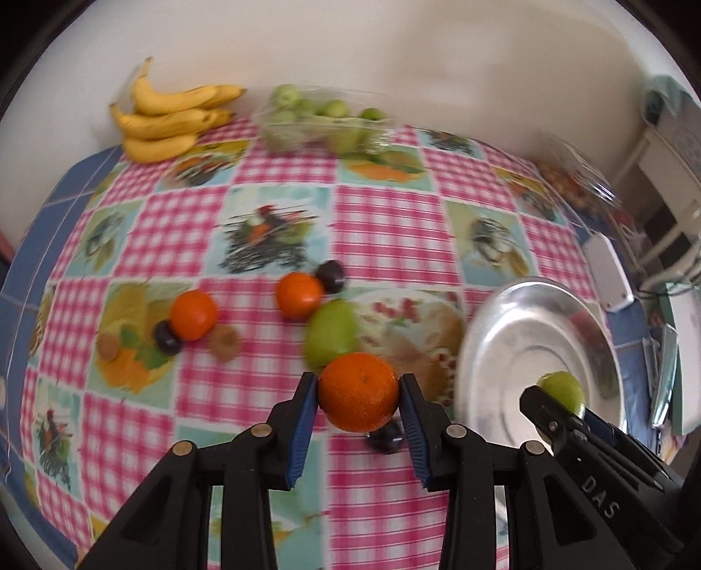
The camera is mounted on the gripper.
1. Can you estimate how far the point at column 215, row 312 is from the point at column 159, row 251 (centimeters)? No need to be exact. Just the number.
12
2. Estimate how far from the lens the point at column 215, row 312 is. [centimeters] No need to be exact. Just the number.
18
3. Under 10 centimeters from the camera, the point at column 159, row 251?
No
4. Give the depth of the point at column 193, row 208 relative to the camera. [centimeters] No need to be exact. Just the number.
24
